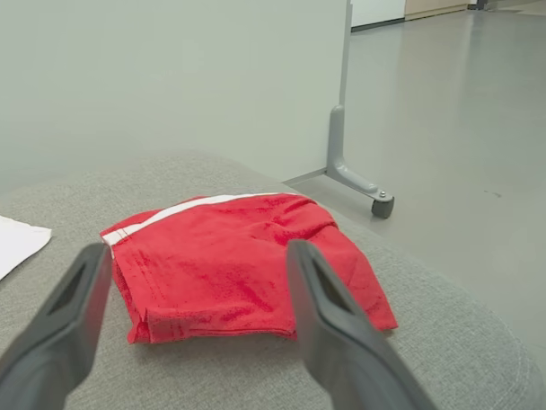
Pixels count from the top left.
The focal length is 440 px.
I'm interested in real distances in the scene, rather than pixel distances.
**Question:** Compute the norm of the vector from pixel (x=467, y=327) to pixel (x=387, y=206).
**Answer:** 82.5 cm

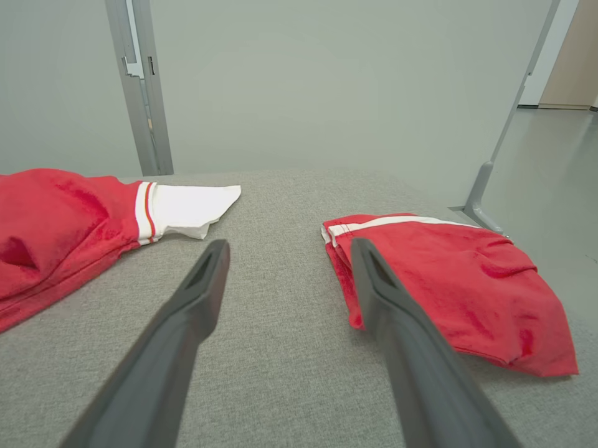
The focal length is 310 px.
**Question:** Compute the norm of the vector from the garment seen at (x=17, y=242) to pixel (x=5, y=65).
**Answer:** 57.1 cm

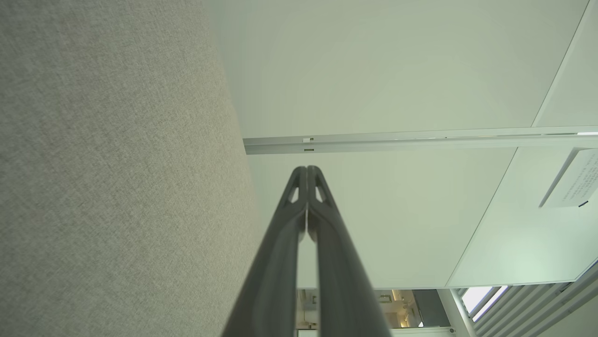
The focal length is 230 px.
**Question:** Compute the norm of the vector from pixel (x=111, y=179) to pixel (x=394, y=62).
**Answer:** 66.2 cm

